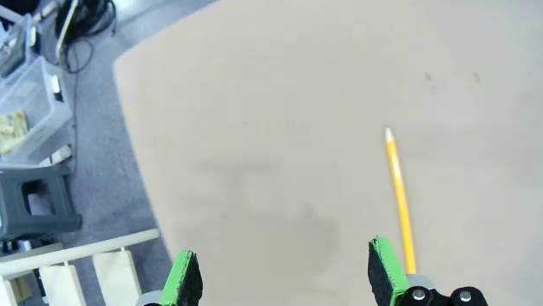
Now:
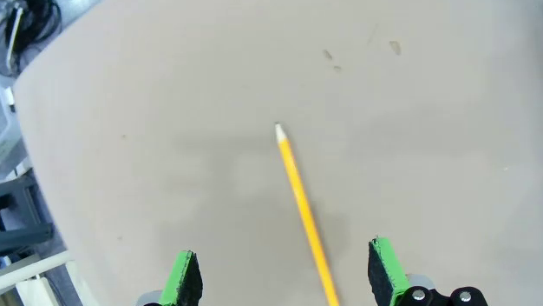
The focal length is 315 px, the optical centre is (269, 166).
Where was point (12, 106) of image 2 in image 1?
[57, 94]
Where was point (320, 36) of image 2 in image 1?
[421, 62]
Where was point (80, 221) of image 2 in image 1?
[179, 197]
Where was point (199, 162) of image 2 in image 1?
[314, 153]
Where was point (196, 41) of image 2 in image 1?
[319, 49]
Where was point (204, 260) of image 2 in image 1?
[305, 241]
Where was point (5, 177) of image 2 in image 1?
[39, 163]
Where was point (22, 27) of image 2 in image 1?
[74, 19]
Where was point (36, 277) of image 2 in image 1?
[64, 264]
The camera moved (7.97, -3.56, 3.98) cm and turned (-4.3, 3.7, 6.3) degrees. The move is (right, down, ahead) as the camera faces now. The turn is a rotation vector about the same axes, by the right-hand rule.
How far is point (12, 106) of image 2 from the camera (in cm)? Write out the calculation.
In image 1: (57, 94)
Lens distortion: too large to triangulate
Depth by eye ≈ 115.8 cm
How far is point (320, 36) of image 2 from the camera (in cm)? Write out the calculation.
In image 1: (421, 62)
Lens distortion: too large to triangulate
Depth by eye ≈ 24.0 cm
